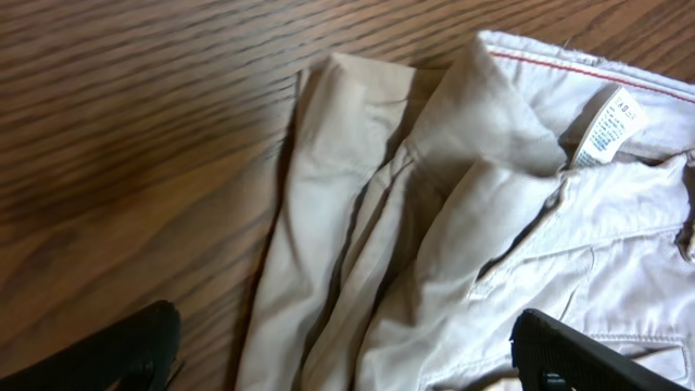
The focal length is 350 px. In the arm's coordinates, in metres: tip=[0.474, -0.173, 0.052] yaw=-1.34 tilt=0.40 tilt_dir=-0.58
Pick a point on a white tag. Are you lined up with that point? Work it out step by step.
White tag: at (619, 121)
Going straight down, the gripper lands at: (306, 253)
Offset right in the image ≈ 0.157 m
Offset up in the image ≈ 0.058 m
Image right, in the arm's axes = (cos(yaw), sin(yaw)) = (cos(-1.34), sin(-1.34)) = (0.229, -0.973)
Image up, in the arm's axes = (-sin(yaw), cos(yaw)) = (0.973, 0.229)
Move = offset right × image right + offset up × image up = 0.157 × (0.229, -0.973) + 0.058 × (0.973, 0.229) = (0.092, -0.139) m
Target = tip + move = (0.474, -0.173) + (0.092, -0.139) = (0.566, -0.312) m
Length of the move = √(0.092² + (-0.139)²) = 0.167 m
Lined up (within 0.02 m)? 0.167 ≥ 0.02, so no
